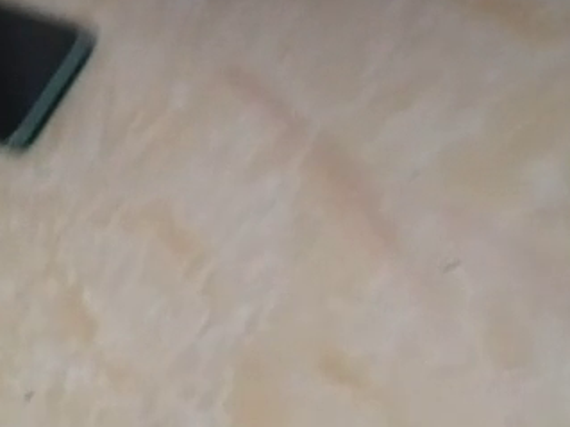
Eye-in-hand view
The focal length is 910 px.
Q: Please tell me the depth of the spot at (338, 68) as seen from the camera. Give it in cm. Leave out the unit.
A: 33.0
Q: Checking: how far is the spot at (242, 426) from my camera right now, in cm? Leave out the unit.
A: 28.4
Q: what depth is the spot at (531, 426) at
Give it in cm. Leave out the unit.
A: 22.9
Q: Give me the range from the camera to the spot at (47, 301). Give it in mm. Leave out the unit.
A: 371
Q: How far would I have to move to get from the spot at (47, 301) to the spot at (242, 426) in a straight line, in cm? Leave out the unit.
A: 12.6
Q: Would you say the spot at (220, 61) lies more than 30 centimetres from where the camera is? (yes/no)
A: yes
